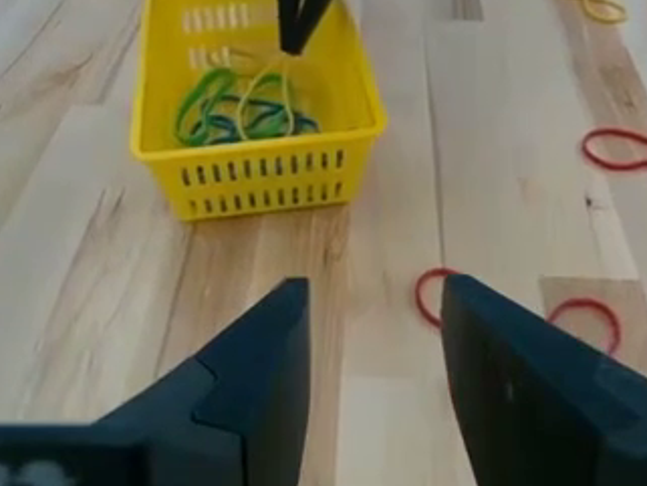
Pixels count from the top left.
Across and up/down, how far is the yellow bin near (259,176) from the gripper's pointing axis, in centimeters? Left: 4.0 centimeters / down: 4.1 centimeters.
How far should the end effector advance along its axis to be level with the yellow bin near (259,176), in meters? 0.190 meters.
